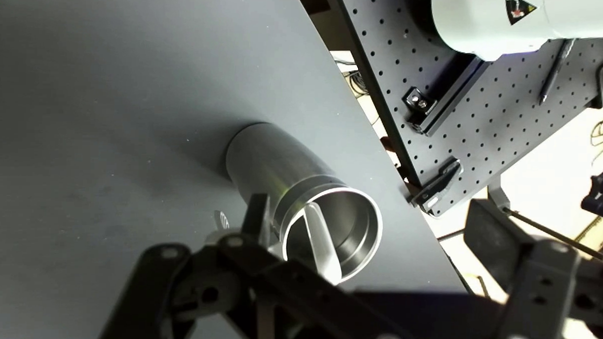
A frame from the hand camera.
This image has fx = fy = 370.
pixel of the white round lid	White round lid not found
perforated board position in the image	x=468, y=120
